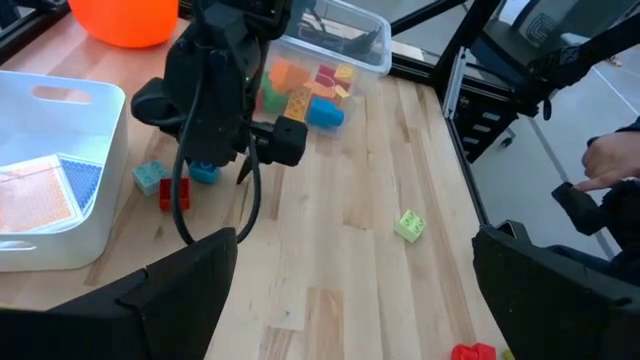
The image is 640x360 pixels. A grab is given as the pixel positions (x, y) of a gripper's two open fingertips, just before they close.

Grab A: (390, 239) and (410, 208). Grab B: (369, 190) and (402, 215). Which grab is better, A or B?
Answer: A

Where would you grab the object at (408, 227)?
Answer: [[392, 216], [423, 240]]

